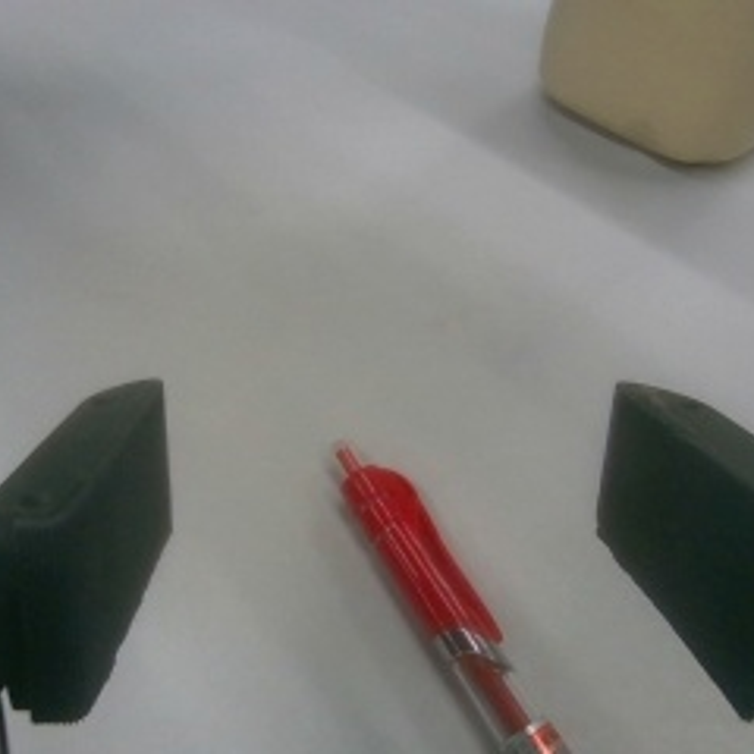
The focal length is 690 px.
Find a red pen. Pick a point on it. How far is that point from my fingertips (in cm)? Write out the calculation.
Where the fingertips would meet: pixel (376, 417), depth ≈ 11.2 cm
Red pen: pixel (453, 620), depth ≈ 14.8 cm
Forward = object depth - fingertip depth = 14.8 - 11.2 = 3.6 cm
Right of the fingertips ≈ 2.0 cm
Down from the fingertips ≈ 4.6 cm
Distance = √(forward² + right² + down²) = √(3.6² + 2.0² + 4.6²) = 6.2 cm
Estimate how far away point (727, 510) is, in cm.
7.4
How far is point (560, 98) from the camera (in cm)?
25.5
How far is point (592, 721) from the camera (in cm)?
14.3
